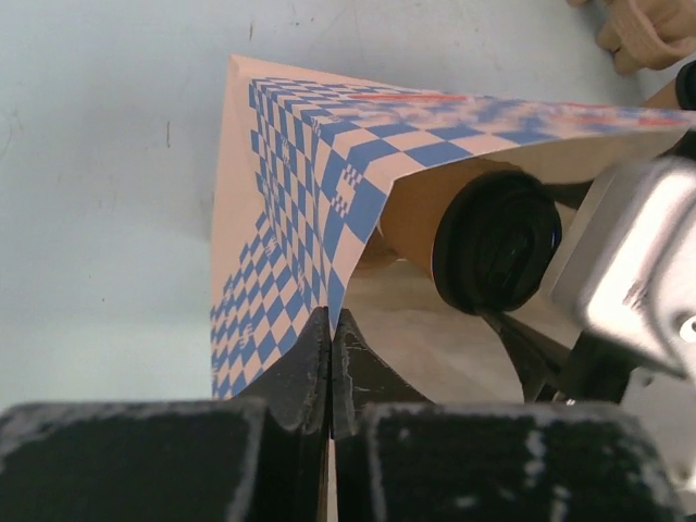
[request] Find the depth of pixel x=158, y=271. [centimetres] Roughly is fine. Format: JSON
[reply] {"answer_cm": 38}
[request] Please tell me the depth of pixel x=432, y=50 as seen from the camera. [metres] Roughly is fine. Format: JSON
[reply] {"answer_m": 0.52}
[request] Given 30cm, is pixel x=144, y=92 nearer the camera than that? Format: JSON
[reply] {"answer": false}
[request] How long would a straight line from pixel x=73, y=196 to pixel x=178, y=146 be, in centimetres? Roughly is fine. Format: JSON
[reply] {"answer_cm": 9}
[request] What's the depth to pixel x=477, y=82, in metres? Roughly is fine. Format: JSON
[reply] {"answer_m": 0.53}
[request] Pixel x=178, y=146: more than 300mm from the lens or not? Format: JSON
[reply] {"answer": true}
